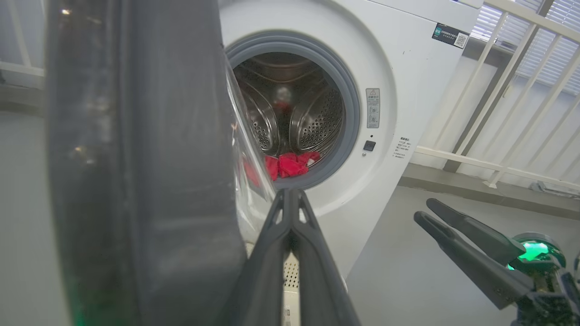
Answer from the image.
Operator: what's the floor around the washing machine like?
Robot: it's a plain, smooth grey floor.
Operator: What distance separates pixel x=260, y=118 from the camera? Round it.
Robot: 0.82 m, roughly.
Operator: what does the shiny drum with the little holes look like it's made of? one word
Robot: metal
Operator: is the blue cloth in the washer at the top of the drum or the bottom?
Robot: bottom, but it's red, not blue
Operator: Checking: how far is the washer at x=398, y=68 from my camera right now? Round it.
Robot: 0.39 m from the camera.
Operator: Camera distance of pixel x=487, y=118? Round it.
Robot: Pixel x=487, y=118 sits about 1.45 m away.
